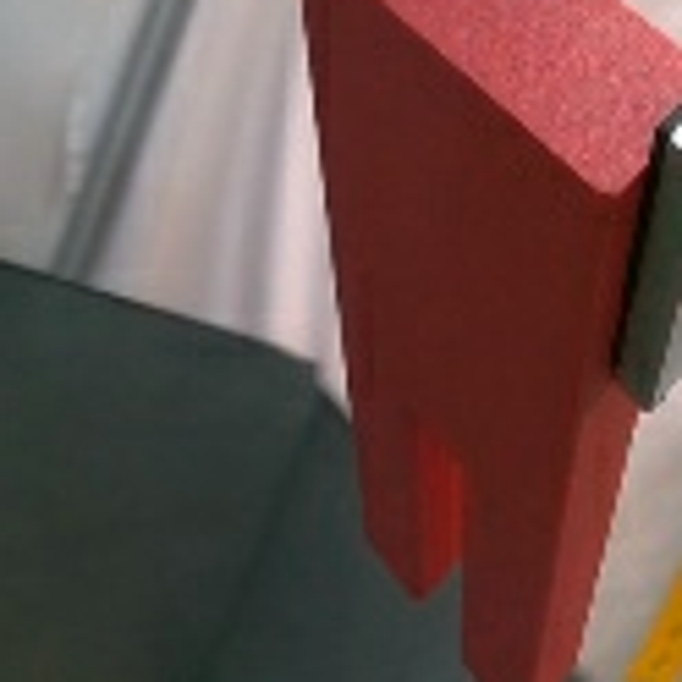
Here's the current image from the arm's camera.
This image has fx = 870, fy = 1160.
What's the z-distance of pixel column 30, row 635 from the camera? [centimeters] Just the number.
50.4
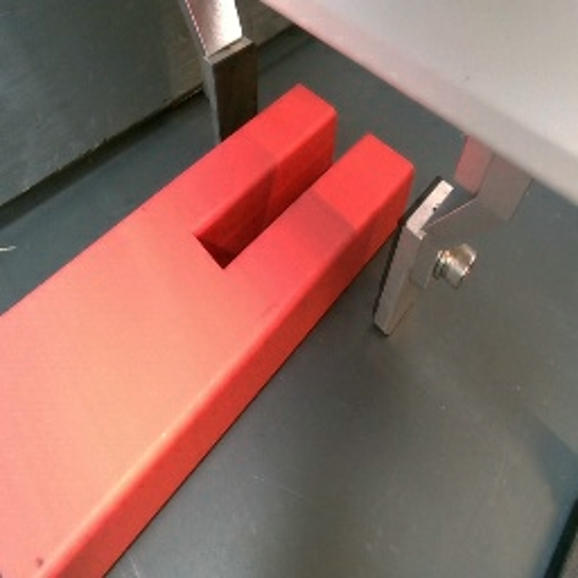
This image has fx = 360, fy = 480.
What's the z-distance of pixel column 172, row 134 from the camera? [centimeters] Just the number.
18.3
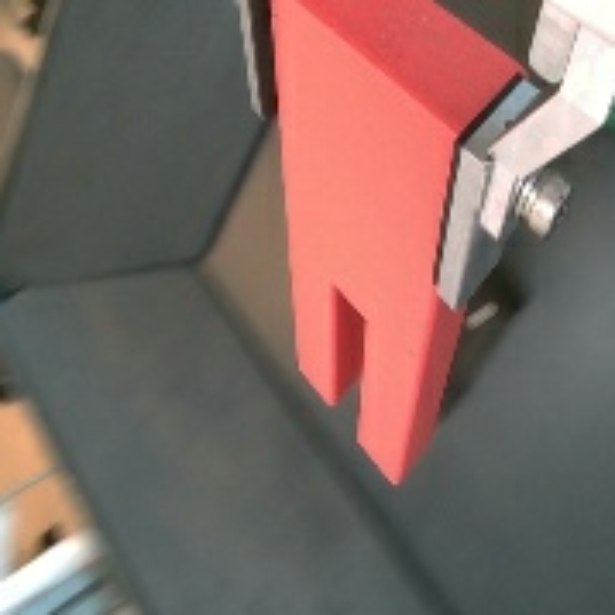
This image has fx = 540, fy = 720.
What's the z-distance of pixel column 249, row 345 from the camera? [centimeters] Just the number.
60.4
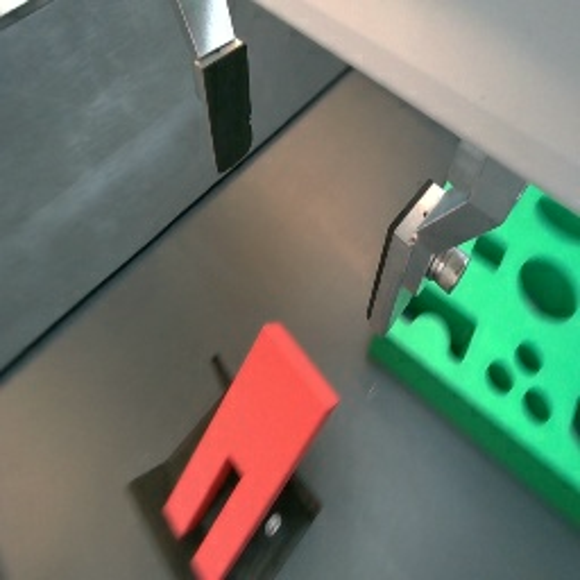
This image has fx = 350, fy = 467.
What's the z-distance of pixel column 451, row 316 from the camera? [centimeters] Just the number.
33.9
